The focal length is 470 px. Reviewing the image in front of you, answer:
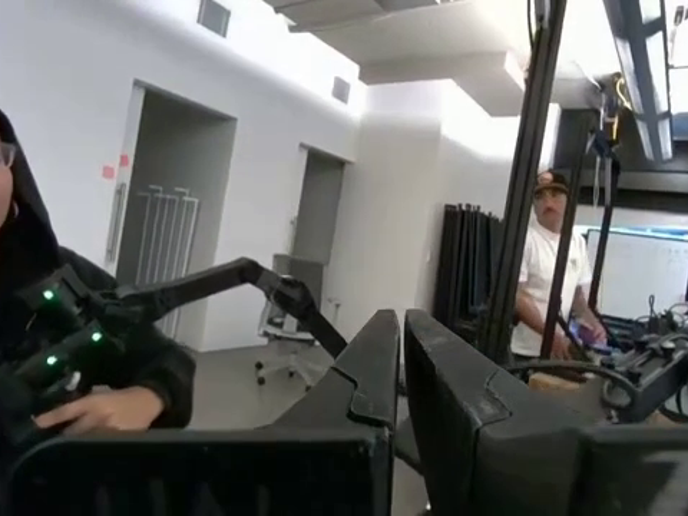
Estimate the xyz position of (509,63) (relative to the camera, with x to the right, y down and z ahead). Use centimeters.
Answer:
(144.5, -169.4, 396.3)

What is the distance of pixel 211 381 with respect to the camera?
3552 millimetres

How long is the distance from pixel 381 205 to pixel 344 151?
27.21 inches

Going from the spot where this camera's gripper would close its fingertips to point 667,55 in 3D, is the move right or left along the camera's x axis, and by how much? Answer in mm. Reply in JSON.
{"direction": "right", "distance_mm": 1713}

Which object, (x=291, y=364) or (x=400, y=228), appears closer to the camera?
(x=291, y=364)

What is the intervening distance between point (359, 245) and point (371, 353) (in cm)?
482.0

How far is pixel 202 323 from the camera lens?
4135 mm

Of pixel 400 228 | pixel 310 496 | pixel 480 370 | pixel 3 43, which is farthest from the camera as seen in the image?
pixel 400 228

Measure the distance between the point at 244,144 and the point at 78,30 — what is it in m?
1.407

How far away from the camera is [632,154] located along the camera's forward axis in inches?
159.42

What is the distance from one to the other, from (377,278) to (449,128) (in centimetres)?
166.6

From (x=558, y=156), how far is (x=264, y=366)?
3.330 metres

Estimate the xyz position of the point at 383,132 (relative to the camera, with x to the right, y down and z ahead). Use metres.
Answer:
(0.417, -1.314, 4.858)

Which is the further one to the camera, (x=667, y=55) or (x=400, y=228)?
(x=400, y=228)

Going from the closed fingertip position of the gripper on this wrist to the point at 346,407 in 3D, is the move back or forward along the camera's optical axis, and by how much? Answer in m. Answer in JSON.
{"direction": "back", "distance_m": 0.045}

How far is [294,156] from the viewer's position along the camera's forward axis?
4.434 m

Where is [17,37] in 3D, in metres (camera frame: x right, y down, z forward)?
(-1.934, -1.308, 2.828)

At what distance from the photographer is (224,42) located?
12.423ft

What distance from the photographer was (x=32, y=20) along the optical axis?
2.868 metres

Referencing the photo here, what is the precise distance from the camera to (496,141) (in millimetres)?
4953

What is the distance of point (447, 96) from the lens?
179.98 inches

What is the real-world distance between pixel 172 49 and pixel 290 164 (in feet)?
4.482

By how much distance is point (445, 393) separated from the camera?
70 mm

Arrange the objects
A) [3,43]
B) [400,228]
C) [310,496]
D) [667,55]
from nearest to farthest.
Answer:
[310,496], [667,55], [3,43], [400,228]

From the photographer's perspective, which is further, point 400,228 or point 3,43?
point 400,228

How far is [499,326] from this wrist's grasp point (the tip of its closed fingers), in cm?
74.3

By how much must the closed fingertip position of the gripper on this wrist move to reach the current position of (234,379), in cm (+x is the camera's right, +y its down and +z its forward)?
(-86.4, 92.3, 356.4)
